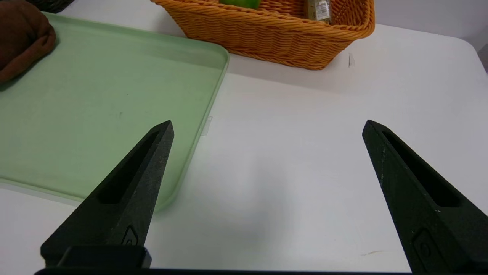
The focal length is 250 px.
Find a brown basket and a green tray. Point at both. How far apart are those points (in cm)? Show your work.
Brown basket: at (268, 33), depth ≈ 32.6 cm
Green tray: at (122, 79), depth ≈ 34.3 cm
Offset in the image plane ≈ 20.8 cm
Depth offset = 34.3 - 32.6 = 1.7 cm
Total distance = √(offset in the image plane² + depth offset²) = √(20.8² + 1.7²) = 20.9 cm
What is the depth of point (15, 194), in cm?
24.4
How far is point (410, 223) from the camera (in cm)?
8.7
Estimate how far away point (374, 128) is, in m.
0.115
